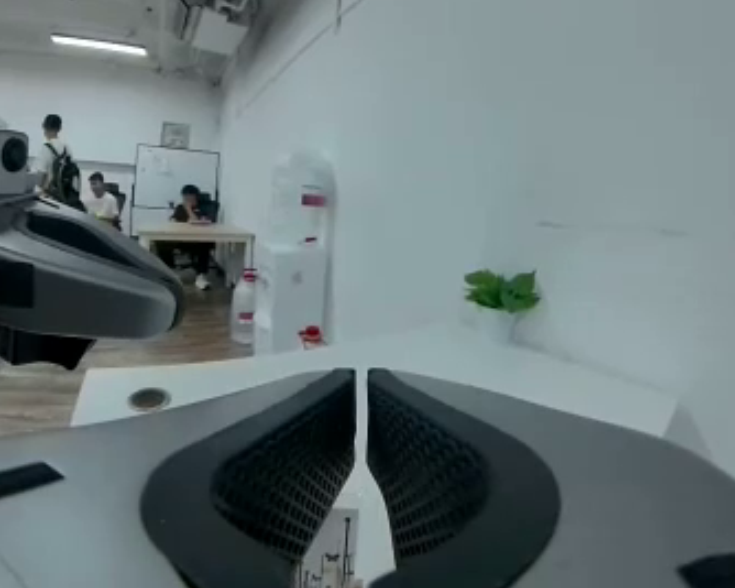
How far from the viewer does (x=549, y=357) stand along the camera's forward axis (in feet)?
2.20

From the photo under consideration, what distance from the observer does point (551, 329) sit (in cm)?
67.2

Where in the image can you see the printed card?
[324,575]

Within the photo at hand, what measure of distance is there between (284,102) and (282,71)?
26.5 centimetres

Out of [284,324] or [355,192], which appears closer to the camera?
[355,192]

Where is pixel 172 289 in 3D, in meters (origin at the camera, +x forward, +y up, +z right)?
(0.136, -0.001, -0.085)

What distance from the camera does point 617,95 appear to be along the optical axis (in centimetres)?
44.9

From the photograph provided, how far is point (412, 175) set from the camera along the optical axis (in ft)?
3.17

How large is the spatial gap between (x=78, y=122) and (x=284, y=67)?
11.906 ft

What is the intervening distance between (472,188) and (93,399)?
0.87 meters

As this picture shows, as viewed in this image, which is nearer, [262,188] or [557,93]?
[557,93]

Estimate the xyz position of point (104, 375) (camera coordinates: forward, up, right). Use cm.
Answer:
(46.3, -14.9, -40.9)

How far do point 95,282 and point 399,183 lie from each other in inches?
39.55

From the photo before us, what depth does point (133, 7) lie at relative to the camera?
7.291 feet

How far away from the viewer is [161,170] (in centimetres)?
372.2

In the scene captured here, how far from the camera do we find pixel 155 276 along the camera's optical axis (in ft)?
0.44

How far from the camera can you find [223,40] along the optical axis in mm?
2357

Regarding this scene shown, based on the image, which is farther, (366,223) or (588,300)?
(366,223)
